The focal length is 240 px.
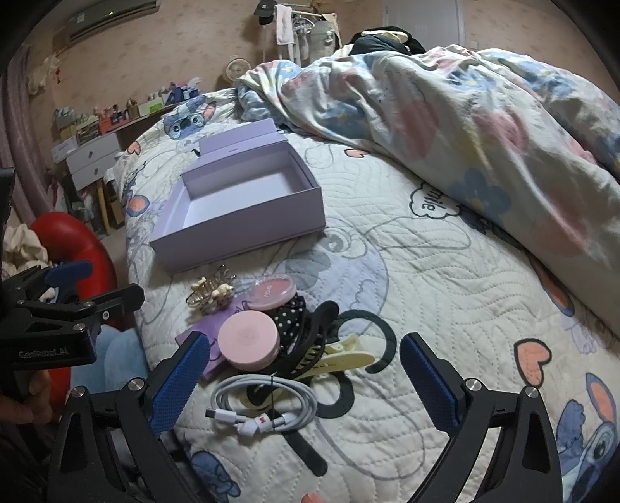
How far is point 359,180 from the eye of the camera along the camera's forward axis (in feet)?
1.245

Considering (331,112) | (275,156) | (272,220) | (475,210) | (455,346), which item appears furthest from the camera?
(331,112)

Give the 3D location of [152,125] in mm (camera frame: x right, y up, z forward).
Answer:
(-1120, 1019, 1264)

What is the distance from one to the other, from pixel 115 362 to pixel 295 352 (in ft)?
0.829

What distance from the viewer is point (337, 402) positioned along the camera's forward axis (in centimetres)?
16.9

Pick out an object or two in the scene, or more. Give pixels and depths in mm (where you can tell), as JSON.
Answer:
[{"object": "clear pink blush pot", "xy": [271, 290]}, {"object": "pink round compact", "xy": [248, 341], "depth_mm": 176}, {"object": "coiled white cable", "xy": [267, 402]}, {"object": "empty lilac box", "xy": [248, 209], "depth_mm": 254}, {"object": "yellow clip", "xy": [344, 357], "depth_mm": 178}]

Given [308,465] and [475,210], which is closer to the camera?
[308,465]

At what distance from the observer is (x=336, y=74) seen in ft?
1.588

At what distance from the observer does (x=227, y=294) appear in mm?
223

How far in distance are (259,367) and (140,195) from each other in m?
0.499

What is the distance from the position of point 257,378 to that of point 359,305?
0.127m

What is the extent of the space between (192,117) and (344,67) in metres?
0.618

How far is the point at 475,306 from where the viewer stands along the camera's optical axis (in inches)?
8.24

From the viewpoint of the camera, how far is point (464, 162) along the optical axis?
27.4 cm

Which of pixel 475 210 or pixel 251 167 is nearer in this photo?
pixel 475 210

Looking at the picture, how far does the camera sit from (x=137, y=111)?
1.161 metres

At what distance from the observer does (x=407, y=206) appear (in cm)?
33.1

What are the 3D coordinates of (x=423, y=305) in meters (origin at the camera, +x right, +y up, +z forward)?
(0.122, -0.043, 0.224)
